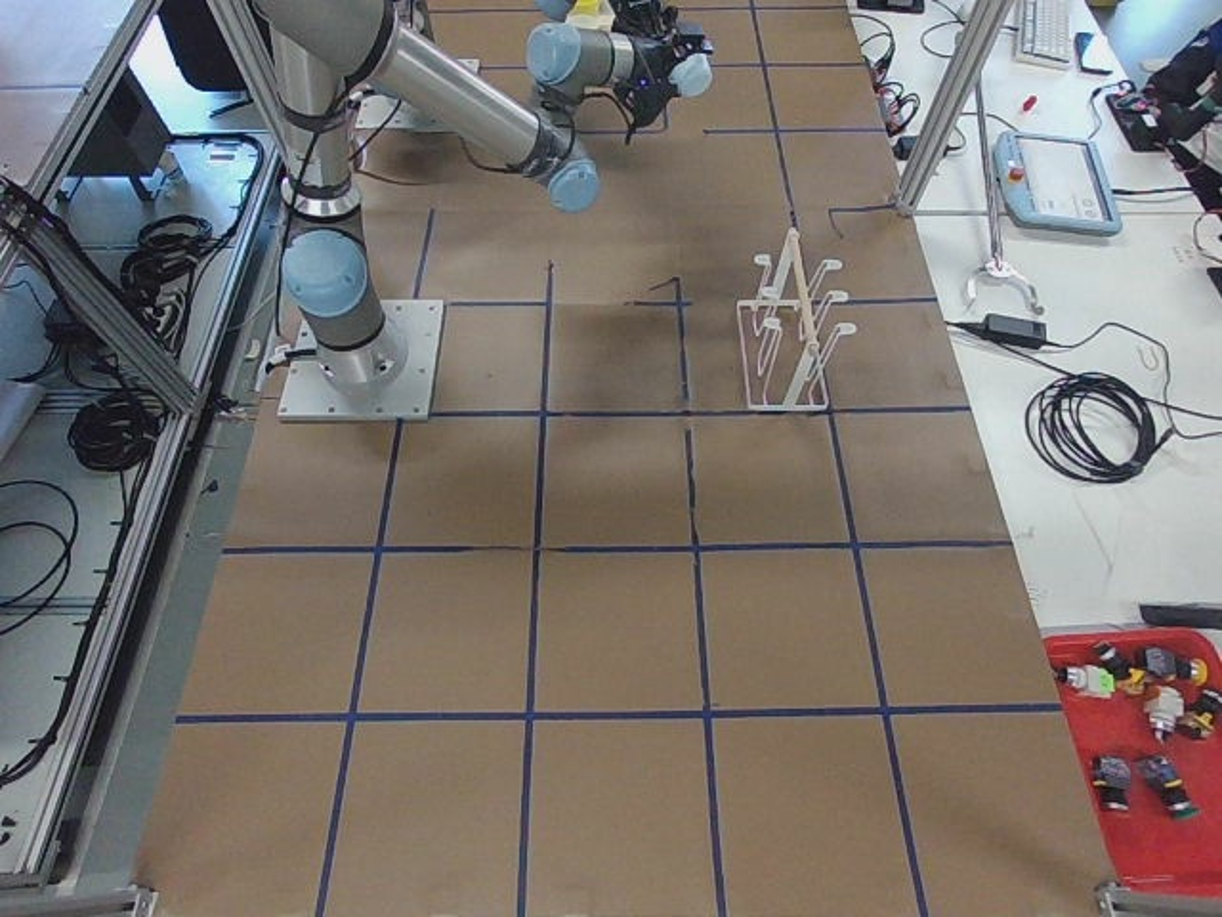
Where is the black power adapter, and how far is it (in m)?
(1007, 329), 1.335 m
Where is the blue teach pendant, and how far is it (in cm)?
(1045, 182), 151.4 cm
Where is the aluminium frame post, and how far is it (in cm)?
(980, 39), 110.1 cm
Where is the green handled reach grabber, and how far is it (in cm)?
(997, 266), 141.3 cm
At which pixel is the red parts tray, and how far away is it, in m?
(1127, 694), 1.008 m
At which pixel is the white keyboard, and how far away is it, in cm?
(1041, 39), 177.0 cm
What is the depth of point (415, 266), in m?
1.34
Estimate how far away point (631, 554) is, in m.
1.06
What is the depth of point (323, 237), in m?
1.05
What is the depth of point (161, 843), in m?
0.87
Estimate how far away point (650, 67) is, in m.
1.07
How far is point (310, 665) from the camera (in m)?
0.98
